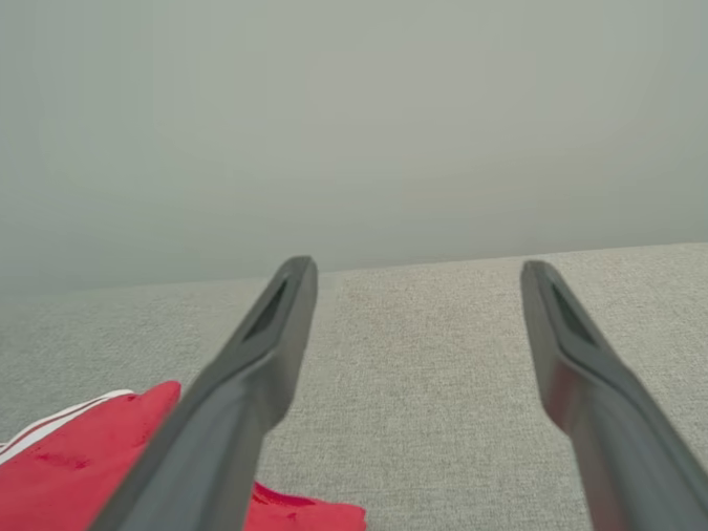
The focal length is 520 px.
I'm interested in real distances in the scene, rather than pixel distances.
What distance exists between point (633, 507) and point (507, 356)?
27.2 cm

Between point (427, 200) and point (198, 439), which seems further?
point (427, 200)

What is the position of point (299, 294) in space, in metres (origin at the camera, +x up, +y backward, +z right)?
(-0.005, -0.099, -0.010)

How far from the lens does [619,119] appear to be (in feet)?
1.879

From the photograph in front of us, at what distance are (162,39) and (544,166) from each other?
1.569 feet

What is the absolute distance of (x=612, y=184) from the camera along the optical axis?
2.019 feet

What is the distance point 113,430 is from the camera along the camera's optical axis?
0.941 feet

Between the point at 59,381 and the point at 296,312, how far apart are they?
1.091 feet

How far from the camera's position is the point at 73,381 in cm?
36.2

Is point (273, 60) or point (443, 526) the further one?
point (273, 60)

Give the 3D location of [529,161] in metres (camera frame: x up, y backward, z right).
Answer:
(0.129, -0.613, 0.216)

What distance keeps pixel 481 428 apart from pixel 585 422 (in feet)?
0.698

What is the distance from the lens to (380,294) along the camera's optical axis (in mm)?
421

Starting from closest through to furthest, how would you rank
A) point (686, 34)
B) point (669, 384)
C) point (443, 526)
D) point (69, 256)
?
point (443, 526)
point (669, 384)
point (686, 34)
point (69, 256)

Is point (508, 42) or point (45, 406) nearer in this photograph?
point (45, 406)

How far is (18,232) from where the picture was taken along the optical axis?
76.3cm

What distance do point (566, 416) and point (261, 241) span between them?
2.163 ft

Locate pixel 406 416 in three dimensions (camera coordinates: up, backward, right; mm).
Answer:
(-83, -291, 29)

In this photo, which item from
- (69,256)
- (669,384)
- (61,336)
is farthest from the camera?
(69,256)

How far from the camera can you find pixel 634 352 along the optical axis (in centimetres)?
31.0

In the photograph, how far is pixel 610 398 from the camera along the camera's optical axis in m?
0.073

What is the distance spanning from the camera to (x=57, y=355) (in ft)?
1.293

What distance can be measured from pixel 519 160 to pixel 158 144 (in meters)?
0.454
